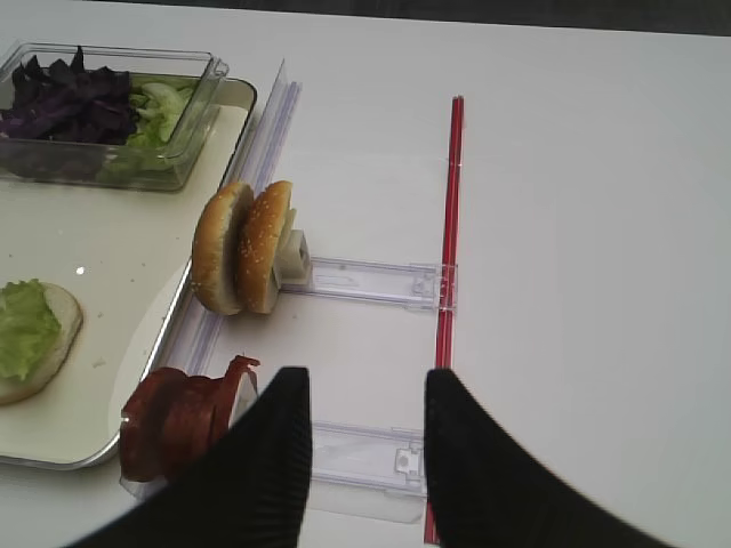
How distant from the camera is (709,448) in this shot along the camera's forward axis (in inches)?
13.23

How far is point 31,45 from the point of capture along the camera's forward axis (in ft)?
1.749

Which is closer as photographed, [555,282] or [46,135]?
[555,282]

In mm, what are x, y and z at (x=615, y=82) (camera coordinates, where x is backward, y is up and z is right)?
(-557, 173, 244)

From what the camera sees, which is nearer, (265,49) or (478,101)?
(478,101)

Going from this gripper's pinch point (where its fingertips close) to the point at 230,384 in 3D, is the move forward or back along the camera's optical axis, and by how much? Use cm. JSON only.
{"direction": "forward", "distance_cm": 18.5}

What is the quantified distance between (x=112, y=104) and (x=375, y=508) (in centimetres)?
41.0

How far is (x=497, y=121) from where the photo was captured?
0.524 m

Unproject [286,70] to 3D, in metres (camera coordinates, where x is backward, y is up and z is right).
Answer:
(-0.578, 0.193, -0.085)

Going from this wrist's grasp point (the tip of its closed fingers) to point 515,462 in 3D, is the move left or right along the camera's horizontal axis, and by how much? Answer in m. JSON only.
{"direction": "right", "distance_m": 0.021}

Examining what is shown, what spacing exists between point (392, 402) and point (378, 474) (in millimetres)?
45

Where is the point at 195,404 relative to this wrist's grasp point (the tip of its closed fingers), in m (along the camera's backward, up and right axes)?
(-0.179, -0.046, -0.092)

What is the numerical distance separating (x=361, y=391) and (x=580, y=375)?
0.144 m

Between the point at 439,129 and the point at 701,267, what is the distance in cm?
24.3

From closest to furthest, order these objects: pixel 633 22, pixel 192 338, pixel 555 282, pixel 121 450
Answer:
pixel 121 450 < pixel 192 338 < pixel 555 282 < pixel 633 22

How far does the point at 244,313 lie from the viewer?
39.9 cm

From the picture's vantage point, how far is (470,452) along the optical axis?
0.272 ft

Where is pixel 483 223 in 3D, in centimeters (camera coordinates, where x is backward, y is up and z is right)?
(-44.7, 2.7, 9.2)

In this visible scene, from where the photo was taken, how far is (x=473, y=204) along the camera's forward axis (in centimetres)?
45.9

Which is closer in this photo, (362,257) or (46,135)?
(362,257)

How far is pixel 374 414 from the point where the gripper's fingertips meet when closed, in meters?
0.242

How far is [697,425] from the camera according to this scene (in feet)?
1.130

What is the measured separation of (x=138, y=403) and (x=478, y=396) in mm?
201

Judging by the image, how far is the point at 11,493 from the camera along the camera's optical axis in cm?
32.5

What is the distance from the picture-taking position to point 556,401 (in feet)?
1.166

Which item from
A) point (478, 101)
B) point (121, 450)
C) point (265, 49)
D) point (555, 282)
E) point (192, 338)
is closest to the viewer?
point (121, 450)

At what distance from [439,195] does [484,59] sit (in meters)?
0.204
